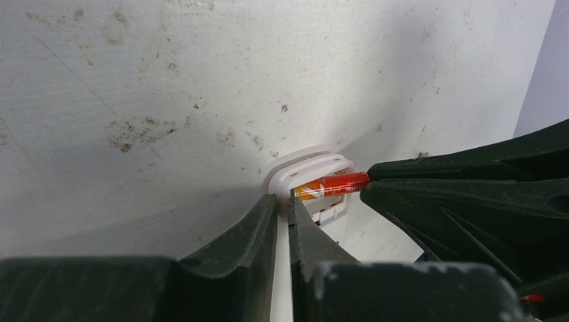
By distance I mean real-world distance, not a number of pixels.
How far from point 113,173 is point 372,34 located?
150mm

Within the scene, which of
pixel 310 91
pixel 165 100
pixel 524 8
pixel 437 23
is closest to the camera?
pixel 165 100

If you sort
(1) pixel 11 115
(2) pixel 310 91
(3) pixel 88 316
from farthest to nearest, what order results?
(2) pixel 310 91
(1) pixel 11 115
(3) pixel 88 316

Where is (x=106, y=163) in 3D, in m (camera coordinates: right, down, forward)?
(-0.056, 0.001, 0.104)

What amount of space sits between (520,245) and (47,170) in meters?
0.181

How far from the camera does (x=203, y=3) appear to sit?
0.361 feet

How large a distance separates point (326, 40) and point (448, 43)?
154mm

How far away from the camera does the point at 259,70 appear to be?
135mm

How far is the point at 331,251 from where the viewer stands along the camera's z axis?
8.3 centimetres

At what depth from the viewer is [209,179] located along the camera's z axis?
5.29 inches

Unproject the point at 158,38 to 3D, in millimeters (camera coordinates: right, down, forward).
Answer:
(-40, -39, 103)

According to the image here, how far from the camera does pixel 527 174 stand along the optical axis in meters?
0.144

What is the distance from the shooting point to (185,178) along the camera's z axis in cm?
12.6

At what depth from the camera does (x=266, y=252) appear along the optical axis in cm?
10.6

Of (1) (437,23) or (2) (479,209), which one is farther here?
(1) (437,23)

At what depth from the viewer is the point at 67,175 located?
98 mm

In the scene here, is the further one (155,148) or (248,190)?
(248,190)

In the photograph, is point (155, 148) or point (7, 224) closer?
point (7, 224)

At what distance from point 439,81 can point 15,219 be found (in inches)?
11.10

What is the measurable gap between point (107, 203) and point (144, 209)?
0.043 feet

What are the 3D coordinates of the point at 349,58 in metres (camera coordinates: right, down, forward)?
(0.035, -0.055, 0.174)

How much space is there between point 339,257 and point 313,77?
0.335ft

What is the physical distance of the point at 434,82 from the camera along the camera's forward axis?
0.261m
